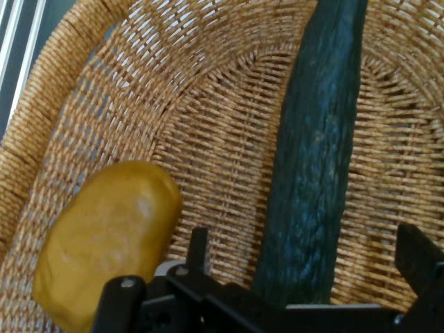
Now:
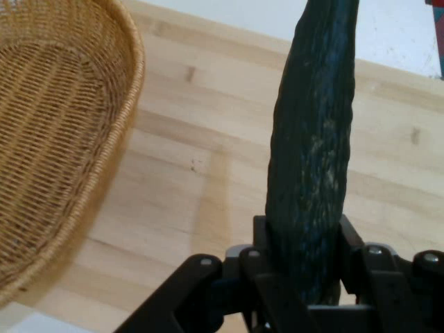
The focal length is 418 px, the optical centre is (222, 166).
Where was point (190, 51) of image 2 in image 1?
out of view
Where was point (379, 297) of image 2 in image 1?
on the gripper
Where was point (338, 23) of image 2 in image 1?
moved
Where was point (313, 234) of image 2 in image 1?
moved
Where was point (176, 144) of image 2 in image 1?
out of view
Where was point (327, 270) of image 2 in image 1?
moved
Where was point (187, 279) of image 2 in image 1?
on the gripper
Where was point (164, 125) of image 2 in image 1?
out of view
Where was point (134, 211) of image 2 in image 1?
out of view
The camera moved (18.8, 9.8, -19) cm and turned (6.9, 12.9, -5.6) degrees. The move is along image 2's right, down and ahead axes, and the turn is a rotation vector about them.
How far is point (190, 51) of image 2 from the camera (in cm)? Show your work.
Same point in image 1: out of view, so can't triangulate
Depth by eye ≈ 48.3 cm
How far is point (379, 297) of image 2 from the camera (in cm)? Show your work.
Same point in image 1: it moves with the camera, so can't triangulate
Depth by eye ≈ 10.4 cm
